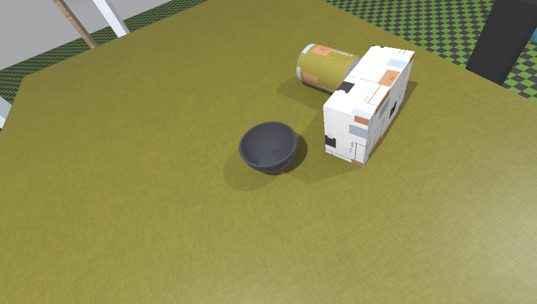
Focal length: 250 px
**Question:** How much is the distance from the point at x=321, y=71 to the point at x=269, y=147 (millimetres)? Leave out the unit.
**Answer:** 161

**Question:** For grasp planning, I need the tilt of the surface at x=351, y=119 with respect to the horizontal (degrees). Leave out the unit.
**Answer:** 90

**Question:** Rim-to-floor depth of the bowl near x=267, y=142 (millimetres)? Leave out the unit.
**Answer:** 42

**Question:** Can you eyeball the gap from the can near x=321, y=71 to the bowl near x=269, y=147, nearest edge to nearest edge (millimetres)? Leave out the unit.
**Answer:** 117

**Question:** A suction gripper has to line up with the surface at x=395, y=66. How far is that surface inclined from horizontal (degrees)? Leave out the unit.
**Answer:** 0

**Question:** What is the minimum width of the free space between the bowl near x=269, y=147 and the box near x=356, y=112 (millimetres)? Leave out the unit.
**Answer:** 41

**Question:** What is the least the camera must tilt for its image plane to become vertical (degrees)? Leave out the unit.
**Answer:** 50

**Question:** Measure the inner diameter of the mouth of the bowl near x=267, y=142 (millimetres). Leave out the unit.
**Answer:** 83

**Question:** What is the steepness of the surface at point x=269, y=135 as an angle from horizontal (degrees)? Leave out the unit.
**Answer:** 64

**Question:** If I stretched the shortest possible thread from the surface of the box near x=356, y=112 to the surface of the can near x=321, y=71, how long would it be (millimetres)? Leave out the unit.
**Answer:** 16

